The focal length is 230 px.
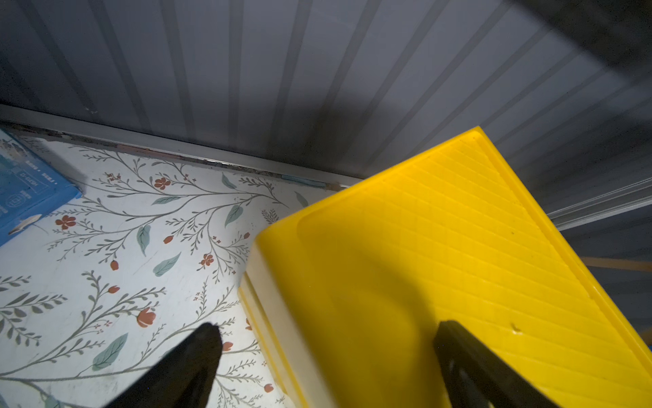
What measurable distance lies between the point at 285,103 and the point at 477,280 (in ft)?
0.88

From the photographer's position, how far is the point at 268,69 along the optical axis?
0.25 meters

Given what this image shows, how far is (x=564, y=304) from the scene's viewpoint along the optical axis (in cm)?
13.8

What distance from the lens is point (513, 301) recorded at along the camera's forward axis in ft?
0.40

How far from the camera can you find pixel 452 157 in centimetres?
15.0

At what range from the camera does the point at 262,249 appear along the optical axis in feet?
0.28

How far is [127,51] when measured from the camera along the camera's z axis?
0.762ft

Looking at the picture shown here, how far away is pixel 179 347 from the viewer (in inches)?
3.06

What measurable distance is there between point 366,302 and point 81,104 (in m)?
0.41

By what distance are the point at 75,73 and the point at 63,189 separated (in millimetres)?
121

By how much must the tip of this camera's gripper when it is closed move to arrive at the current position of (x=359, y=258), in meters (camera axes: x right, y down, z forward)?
(0.014, -0.029, 0.001)

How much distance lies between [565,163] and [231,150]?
1.945 ft

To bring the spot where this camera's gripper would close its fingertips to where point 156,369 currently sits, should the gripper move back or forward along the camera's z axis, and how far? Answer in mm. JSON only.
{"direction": "back", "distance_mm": 27}

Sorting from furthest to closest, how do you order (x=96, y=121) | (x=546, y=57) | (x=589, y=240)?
(x=589, y=240), (x=96, y=121), (x=546, y=57)

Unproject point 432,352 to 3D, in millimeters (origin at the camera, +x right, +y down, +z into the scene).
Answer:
(44, 57, 93)

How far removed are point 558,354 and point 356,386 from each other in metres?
0.12

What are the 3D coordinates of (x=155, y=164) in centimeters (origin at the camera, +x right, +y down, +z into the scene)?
(-22.0, -4.8, 29.5)

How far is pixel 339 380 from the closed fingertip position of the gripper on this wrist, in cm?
1.9

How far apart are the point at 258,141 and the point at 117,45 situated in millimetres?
171

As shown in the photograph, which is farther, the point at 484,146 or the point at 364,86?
the point at 364,86

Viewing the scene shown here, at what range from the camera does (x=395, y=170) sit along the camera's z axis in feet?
0.41

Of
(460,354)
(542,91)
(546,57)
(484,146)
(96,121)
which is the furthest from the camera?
(96,121)

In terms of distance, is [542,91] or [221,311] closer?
[221,311]

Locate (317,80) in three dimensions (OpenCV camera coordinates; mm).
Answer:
(-10, -133, 265)

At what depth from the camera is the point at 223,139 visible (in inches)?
13.49

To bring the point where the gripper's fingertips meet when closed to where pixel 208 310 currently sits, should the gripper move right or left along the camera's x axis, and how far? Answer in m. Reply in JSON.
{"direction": "left", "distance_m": 0.130}
